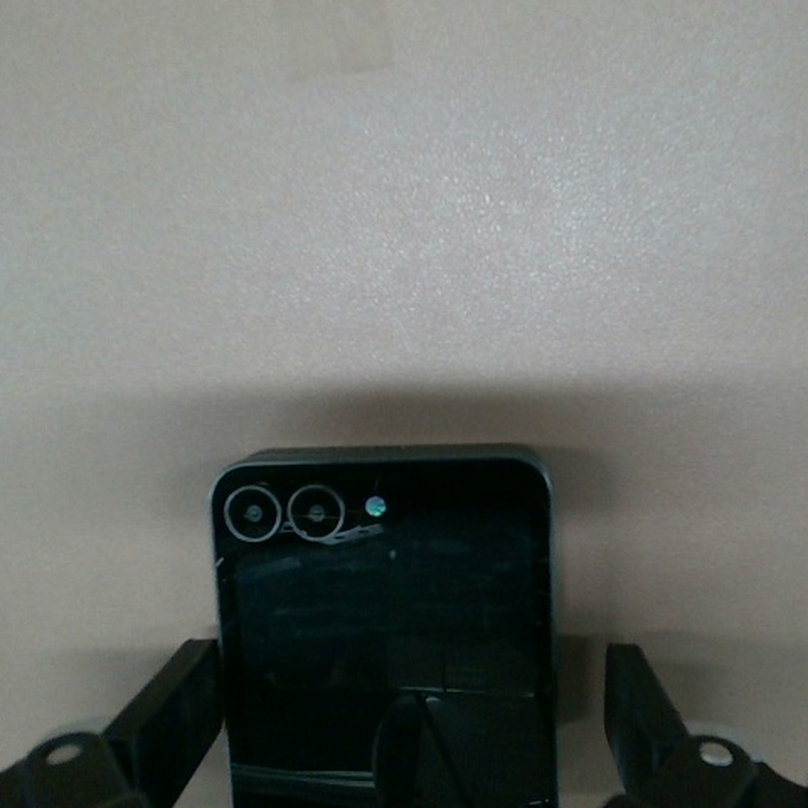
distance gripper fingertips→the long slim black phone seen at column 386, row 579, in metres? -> ~0.045 metres.
